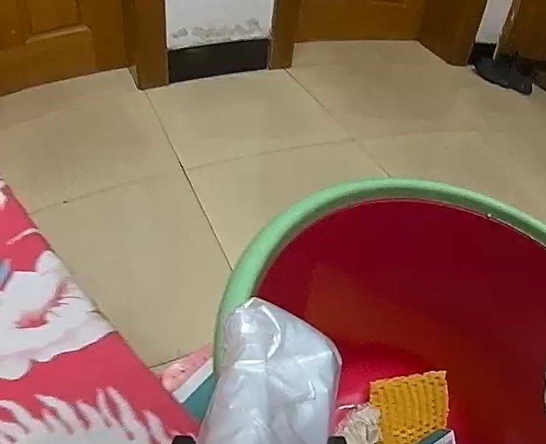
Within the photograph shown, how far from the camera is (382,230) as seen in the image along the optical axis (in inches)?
11.20

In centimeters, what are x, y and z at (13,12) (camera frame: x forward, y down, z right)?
(123.2, -75.8, -83.3)

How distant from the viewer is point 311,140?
1.262m

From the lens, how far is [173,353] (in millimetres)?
759

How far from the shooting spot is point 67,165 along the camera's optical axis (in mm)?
1119

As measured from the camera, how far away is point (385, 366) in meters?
0.400

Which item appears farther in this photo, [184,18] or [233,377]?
[184,18]

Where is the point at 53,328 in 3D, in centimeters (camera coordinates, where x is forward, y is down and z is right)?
(15.9, 3.8, -8.6)

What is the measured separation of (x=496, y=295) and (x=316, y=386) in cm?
24.5

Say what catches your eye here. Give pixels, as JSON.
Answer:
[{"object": "crumpled clear plastic bag", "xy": [267, 436]}]

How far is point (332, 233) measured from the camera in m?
0.263

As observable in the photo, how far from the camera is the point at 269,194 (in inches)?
42.46

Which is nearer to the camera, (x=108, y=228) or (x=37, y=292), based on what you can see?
(x=37, y=292)

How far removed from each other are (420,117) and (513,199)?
1.389 feet

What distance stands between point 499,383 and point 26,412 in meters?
0.351

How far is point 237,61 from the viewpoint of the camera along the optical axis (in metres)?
1.491

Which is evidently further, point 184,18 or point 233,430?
point 184,18

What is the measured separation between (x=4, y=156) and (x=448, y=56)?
178.9cm
